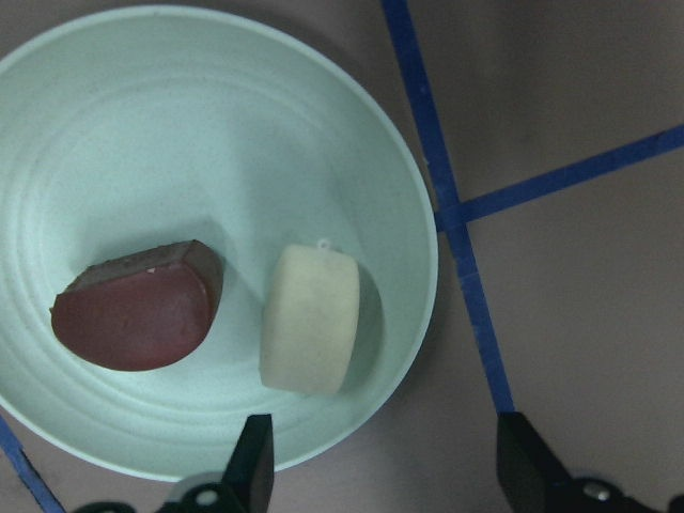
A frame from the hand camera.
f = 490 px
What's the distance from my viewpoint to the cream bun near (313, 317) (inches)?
8.2 inches from the camera.

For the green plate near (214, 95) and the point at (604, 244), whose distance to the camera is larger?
The point at (604, 244), it's more distant.

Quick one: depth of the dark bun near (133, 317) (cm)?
Roughly 18.5 centimetres.

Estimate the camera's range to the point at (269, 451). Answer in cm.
Depth: 14.4 centimetres.

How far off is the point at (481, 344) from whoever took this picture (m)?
The camera is 0.247 metres from the point at (481, 344).

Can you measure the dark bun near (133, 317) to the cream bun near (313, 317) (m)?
About 0.070 metres apart.

